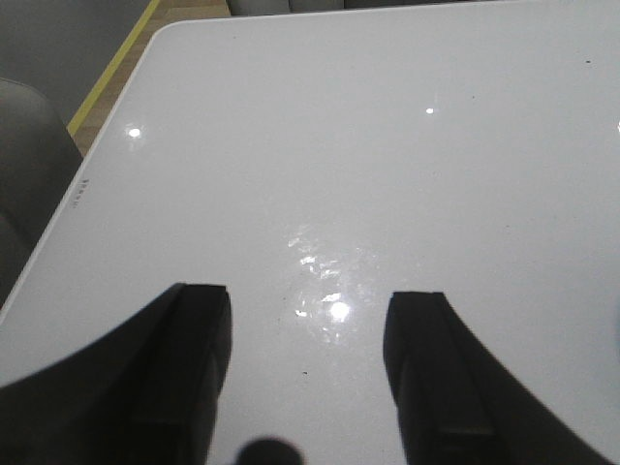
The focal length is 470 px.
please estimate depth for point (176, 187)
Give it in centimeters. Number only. 53.2
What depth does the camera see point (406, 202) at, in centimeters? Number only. 48.1
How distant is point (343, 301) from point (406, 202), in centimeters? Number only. 13.0
